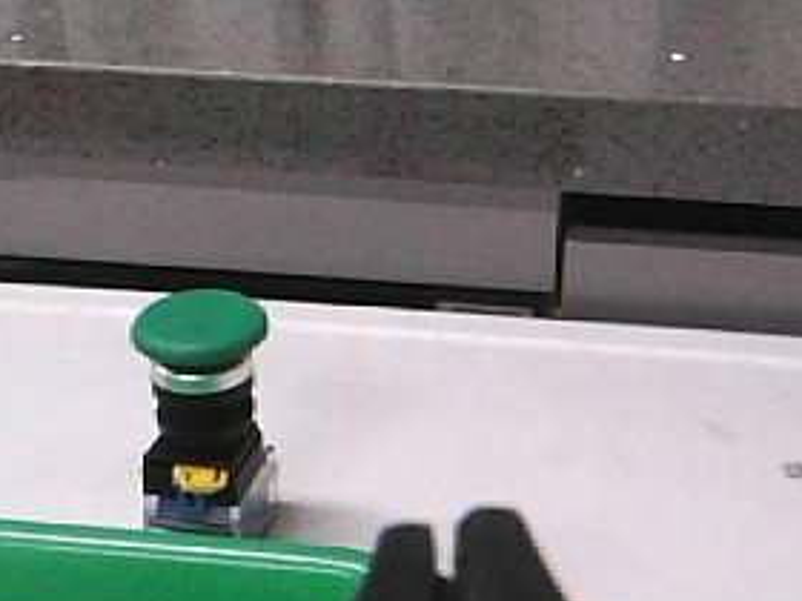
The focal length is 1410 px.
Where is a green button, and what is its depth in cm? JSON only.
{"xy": [196, 330], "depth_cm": 39.2}
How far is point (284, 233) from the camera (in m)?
0.570
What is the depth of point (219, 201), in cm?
56.6
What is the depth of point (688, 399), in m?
0.505
